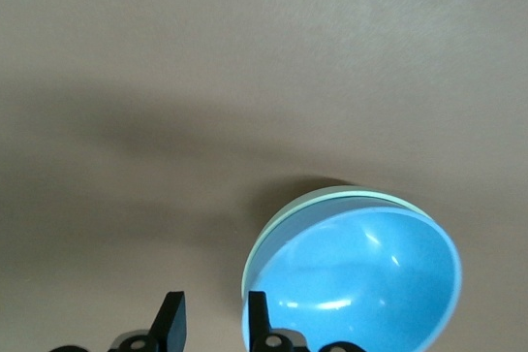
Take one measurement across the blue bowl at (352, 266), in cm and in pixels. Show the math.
Physical size ≈ 12.8 cm
Edge pixels: (271, 219), (442, 329)
Size in the image = √((442 - 271)² + (329 - 219)²) = 203 px
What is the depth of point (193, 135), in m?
0.27
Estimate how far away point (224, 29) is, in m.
0.25
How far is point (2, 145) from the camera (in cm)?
27.2
